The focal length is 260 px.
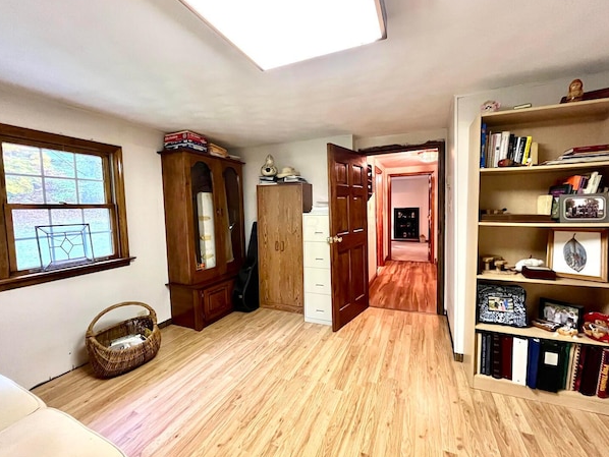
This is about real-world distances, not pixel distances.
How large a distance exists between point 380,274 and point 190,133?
393 cm

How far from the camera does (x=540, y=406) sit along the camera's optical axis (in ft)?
5.40

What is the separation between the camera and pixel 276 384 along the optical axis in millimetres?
1974

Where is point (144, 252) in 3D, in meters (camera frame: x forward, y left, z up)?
(2.76, 1.64, -0.25)

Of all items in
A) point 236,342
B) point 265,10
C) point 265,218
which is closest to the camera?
point 265,10

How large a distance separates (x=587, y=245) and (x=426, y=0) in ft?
5.63

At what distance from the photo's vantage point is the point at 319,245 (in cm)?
299

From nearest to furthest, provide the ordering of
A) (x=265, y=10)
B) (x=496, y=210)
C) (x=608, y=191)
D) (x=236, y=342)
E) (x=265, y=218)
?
(x=265, y=10), (x=608, y=191), (x=496, y=210), (x=236, y=342), (x=265, y=218)

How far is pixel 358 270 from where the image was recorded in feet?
10.3

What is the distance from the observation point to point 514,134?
1810 mm

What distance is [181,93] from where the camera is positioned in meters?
1.88

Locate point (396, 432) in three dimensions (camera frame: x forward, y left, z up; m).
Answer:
(1.51, -0.53, -1.16)

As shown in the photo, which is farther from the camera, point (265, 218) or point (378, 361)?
point (265, 218)

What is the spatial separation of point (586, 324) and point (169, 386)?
2.83m

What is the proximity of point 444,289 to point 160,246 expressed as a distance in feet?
10.6

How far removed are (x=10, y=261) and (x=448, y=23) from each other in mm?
3020

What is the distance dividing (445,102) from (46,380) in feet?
12.4

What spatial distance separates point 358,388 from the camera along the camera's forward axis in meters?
1.90

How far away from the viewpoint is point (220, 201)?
316 cm

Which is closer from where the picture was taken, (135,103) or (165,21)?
(165,21)

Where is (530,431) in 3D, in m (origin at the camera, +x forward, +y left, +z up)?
(1.47, -1.26, -1.13)

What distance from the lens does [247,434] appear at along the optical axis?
155cm

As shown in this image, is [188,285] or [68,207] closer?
[68,207]
